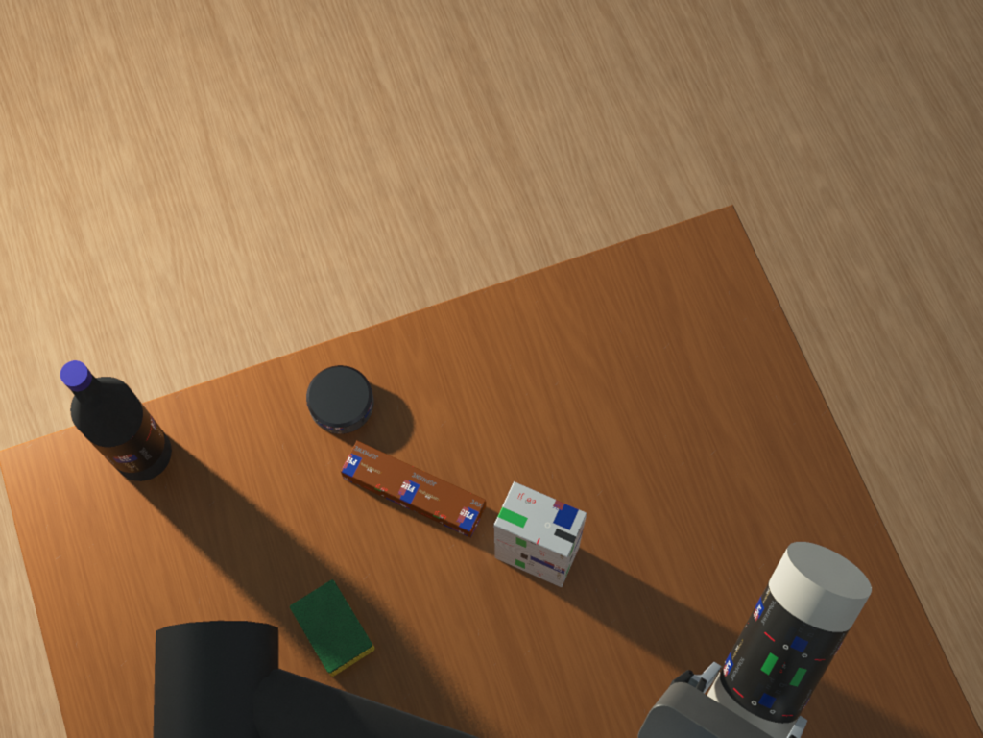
Estimate the distance between the camera and the spot at (161, 439). Report lengths in centimeters. A rough figure will do. Don't use digits. One hundred seventy-three centimetres
I wonder if the sponge at (331, 627) is further away from the camera than the spot at (393, 717). Yes
the depth at the bottle at (116, 423) (centimeters)? A rough figure will do. Don't use digits. One hundred fifty-eight centimetres
how far the spot at (117, 420) from the box at (414, 488)
Report lengths in centimeters. A rough figure will do. Don't use digits. Thirty-seven centimetres
